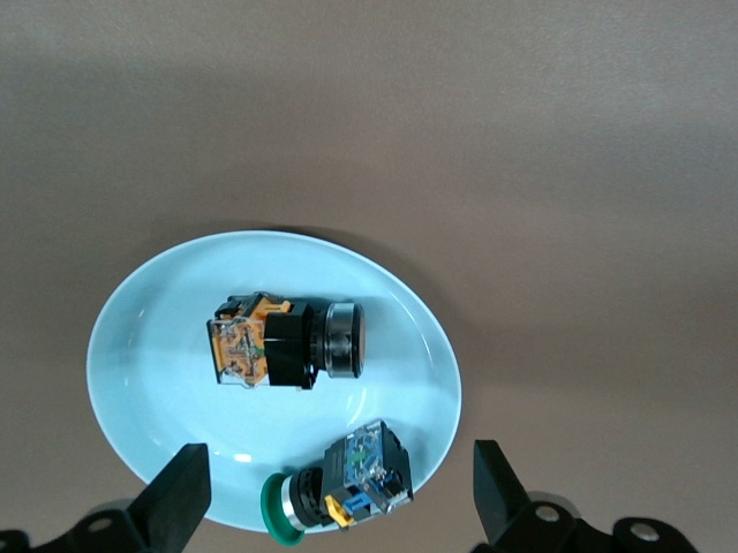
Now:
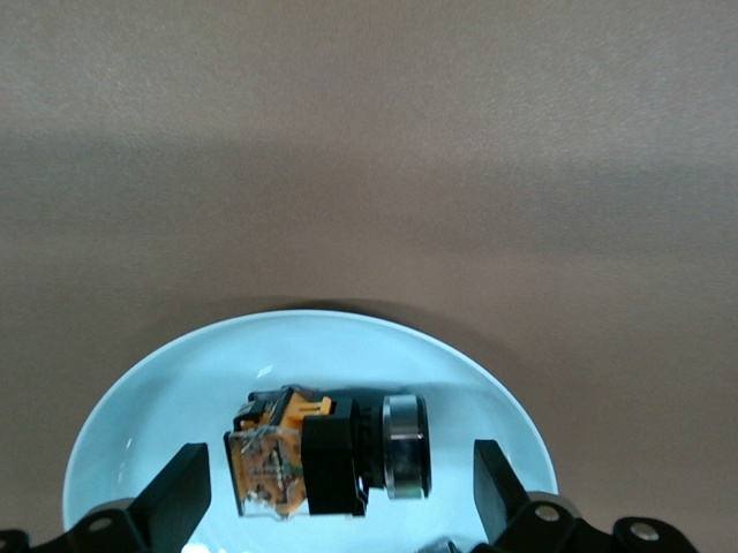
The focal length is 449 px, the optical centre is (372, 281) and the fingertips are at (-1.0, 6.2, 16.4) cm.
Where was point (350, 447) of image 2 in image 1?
[300, 337]
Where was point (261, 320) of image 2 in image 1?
[239, 237]
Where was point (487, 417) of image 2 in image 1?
[411, 326]
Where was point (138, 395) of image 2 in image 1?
[142, 292]
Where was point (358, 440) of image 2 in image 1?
[307, 333]
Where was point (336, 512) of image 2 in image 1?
[289, 384]
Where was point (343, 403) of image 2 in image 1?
[298, 306]
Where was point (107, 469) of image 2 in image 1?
[119, 347]
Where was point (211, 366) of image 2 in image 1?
[199, 273]
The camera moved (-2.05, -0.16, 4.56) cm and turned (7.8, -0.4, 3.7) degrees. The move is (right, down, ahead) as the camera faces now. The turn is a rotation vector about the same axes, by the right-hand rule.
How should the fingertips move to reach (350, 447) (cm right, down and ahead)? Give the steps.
In image 1: (300, 337)
Lens distortion: small
Without the rotation = (300, 337) rotated by (-7.8, 0.4, -3.7) degrees = (307, 405)
Disparity in x = 307 - 350 = -43 px
Pixels from centre = 307 - 372 = -65 px
Depth = (focal length × move right - pixels from centre × move ahead) / disparity = (449 × (-2.05) - (-65) × 4.56) / (-43) = (-920.45 - (-296.4)) / (-43) = -624.05 / (-43) = 14.5 cm
Right of the camera = (x - centre x) × depth / focal length = (350 - 372) × 14.5 / 449 = -0.7 cm
Down from the camera = (y - centre y) × depth / focal length = (447 - 281) × 14.5 / 449 = 5.4 cm
Offset = (right, down, depth) - fingertips = (-0.7, 5.4, 14.5) - (-1.0, 6.2, 16.4) = (0.3, -0.8, -1.9) cm
If I closed now, would that point be between the fingertips? yes
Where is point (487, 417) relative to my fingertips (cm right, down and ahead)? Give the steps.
In image 1: (411, 326)
Lens distortion: small
Without the rotation = (411, 326) rotated by (-7.8, 0.4, -3.7) degrees = (420, 386)
Disparity in x = 420 - 487 = -67 px
Pixels from centre = 420 - 372 = 48 px
Depth = (focal length × move right - pixels from centre × move ahead) / disparity = (449 × (-2.05) - 48 × 4.56) / (-67) = (-920.45 - 218.88) / (-67) = -1139.33 / (-67) = 17.0 cm
Right of the camera = (x - centre x) × depth / focal length = (487 - 372) × 17.0 / 449 = 4.4 cm
Down from the camera = (y - centre y) × depth / focal length = (417 - 281) × 17.0 / 449 = 5.1 cm
Offset = (right, down, depth) - fingertips = (4.4, 5.1, 17.0) - (-1.0, 6.2, 16.4) = (5.4, -1.1, 0.6) cm
If I closed now, would that point be between the fingertips? no
